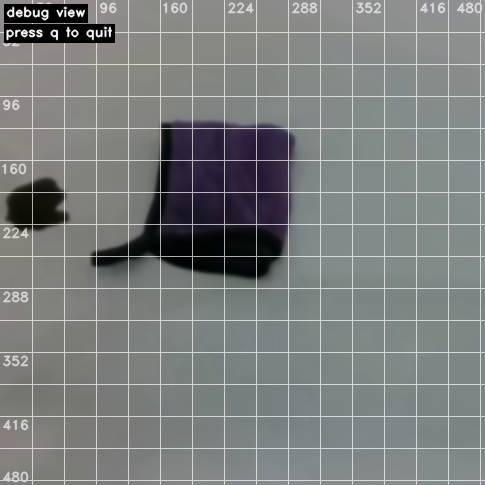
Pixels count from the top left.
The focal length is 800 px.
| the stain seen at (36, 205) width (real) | 40 mm |
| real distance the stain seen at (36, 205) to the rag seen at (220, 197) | 141 mm |
